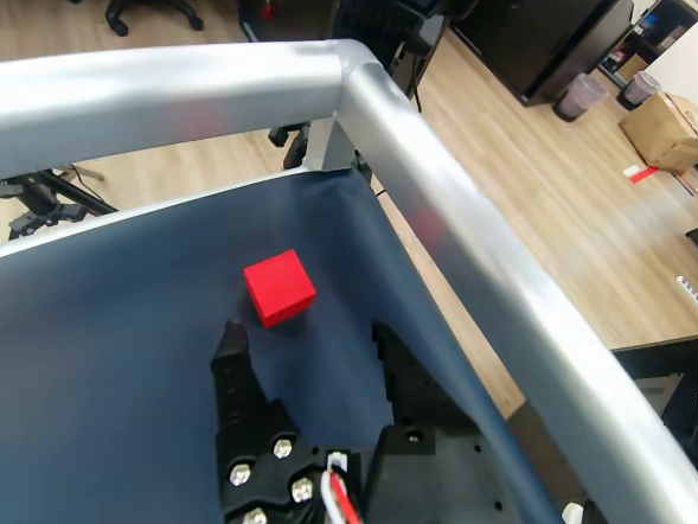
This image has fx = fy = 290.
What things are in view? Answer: Red block, black gripper, metal frame, blue surface, cardboard box, bins
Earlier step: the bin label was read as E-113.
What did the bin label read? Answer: The bin label read E-113.
What's the distance to the spot at column 116, row 114 from the camera position? Answer: From where the picture was taken, the spot at column 116, row 114 is about 10.5 cm away.
I'd like to know which is nearer the camera: the rounded rail located at column 372, row 101 or the spot at column 324, row 320. Answer: Of the two, the rounded rail located at column 372, row 101 and the spot at column 324, row 320, the one nearest the camera is the rounded rail located at column 372, row 101.
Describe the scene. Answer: A black gripper is held over a dark blue surface with a red cube on it. Silver metal bars run above the surface, and a light wood floor with a cardboard box and bins can be seen beyond.
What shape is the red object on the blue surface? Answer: A cube
